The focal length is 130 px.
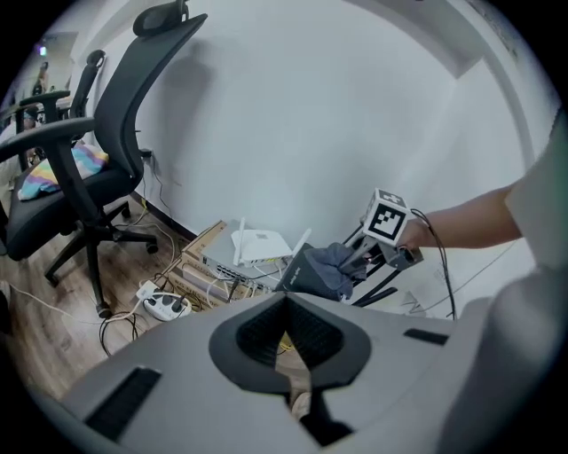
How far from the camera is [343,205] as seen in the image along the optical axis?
444mm

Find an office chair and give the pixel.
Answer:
(107, 134)

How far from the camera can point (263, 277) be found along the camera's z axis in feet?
1.154

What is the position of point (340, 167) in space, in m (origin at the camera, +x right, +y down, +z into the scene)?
(0.178, -0.191, 0.389)

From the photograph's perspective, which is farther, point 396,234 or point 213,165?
point 213,165

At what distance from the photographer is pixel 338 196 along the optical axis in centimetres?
43.5

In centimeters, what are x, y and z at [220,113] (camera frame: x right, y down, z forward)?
(-22.8, -40.4, 36.8)

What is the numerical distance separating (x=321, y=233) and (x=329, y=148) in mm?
304

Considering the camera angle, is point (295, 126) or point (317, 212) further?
point (317, 212)

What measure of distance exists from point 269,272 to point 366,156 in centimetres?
46.1

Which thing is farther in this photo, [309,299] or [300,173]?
[300,173]

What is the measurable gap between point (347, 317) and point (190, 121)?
2.352 feet

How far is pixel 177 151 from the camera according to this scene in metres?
0.463

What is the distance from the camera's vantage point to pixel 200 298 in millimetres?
380

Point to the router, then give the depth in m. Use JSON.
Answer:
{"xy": [301, 270], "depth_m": 0.371}

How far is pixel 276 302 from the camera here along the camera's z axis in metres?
0.089

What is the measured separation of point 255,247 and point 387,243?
0.321m

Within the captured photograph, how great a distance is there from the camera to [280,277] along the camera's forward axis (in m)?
0.374

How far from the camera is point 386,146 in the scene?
31.9 cm
